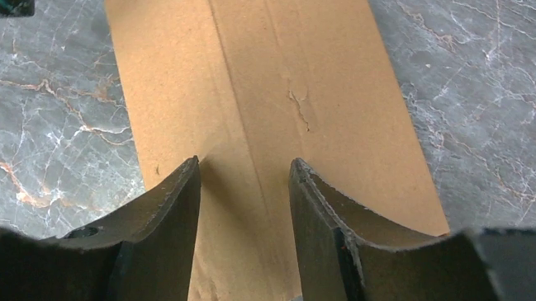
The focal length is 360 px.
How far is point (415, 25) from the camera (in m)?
0.240
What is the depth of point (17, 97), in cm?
26.4
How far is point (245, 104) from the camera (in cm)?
15.6
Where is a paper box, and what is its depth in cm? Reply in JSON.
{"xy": [258, 78], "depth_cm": 16.0}
